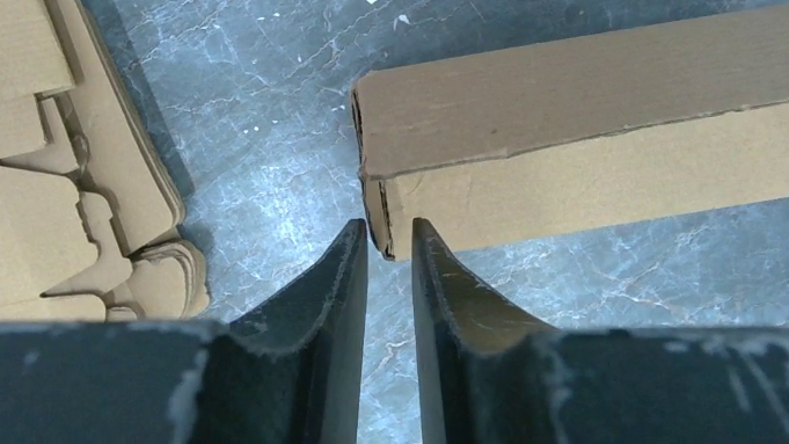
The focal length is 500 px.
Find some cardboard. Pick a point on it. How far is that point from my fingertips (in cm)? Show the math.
Where the fingertips would meet: at (388, 229), depth ≈ 14.9 cm
Cardboard: at (723, 108), depth ≈ 15.3 cm
Forward = object depth − fingertip depth = 15.3 − 14.9 = 0.4 cm
Right of the fingertips ≈ 10.3 cm
Down from the fingertips ≈ -3.7 cm
Distance = √(forward² + right² + down²) = √(0.4² + 10.3² + (-3.7)²) = 11.0 cm
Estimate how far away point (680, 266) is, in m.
0.37
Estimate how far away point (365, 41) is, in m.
0.34
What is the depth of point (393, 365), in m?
0.37
